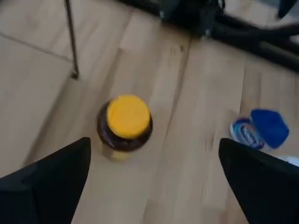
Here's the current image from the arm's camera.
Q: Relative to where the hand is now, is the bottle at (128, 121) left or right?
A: Left.
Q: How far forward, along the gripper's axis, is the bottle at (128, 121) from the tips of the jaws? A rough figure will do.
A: ~11 centimeters.
